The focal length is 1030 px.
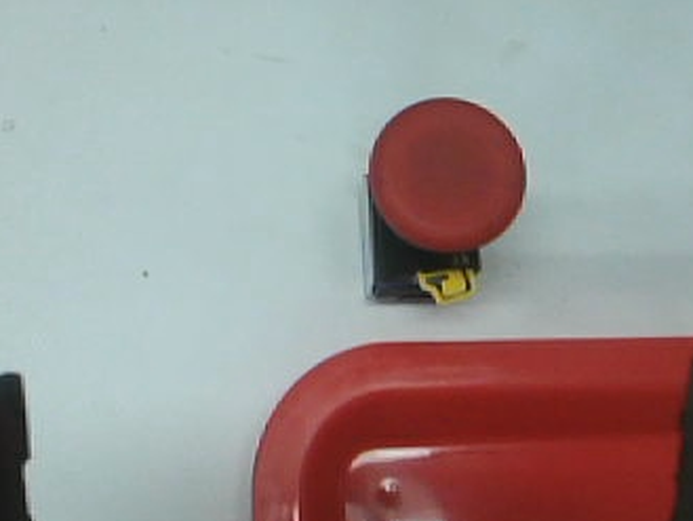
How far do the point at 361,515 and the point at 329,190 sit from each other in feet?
0.324

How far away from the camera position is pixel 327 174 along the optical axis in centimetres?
32.8

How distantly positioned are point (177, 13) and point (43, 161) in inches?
2.59

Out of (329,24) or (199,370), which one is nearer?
(199,370)

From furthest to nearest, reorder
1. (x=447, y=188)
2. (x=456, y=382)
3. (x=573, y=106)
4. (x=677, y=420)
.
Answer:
(x=573, y=106) > (x=677, y=420) > (x=456, y=382) > (x=447, y=188)

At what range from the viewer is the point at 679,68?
349mm

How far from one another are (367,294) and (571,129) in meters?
0.090

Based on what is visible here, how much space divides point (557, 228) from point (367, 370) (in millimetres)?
87

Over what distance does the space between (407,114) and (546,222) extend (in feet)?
0.300

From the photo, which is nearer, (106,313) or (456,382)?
(456,382)

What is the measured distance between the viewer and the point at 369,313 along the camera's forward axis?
0.317 meters

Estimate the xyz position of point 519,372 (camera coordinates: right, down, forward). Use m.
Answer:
(0.047, 0.031, 0.286)

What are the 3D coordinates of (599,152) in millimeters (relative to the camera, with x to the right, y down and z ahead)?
(83, -35, 338)

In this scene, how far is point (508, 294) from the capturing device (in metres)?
0.322

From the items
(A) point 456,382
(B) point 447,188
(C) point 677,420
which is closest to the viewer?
(B) point 447,188

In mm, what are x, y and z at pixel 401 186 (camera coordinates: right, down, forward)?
(13, -18, 251)

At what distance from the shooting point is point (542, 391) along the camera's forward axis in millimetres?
288

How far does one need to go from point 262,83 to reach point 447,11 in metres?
0.069

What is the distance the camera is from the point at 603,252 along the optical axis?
1.077 feet

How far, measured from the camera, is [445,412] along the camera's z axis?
0.957ft

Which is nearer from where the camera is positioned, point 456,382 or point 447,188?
point 447,188

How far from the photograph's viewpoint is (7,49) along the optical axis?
1.080ft

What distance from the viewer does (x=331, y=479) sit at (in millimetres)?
292
